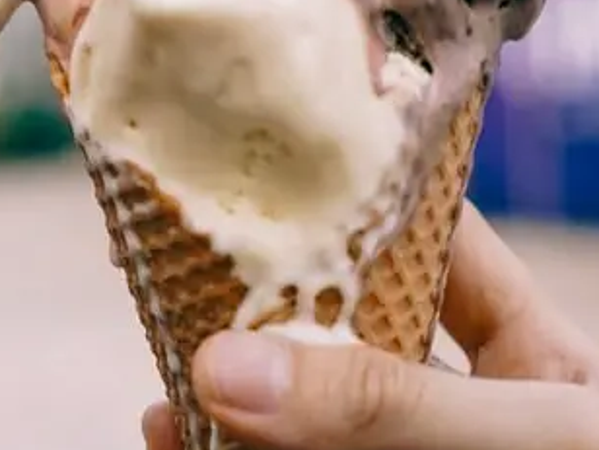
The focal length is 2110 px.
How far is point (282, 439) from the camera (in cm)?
30.8
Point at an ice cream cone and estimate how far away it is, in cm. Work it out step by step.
Position in the image: (216, 295)
Endpoints: (146, 334), (446, 263)
Size in the image = √((446 − 146)² + (334 − 263)²) = 308 px
Actual size ≈ 4.8 cm
Depth = focal length × actual size ÷ size in the image = 2110 × 4.8 ÷ 308 = 32.9 cm
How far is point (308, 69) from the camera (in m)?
0.306
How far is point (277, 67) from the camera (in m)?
0.305
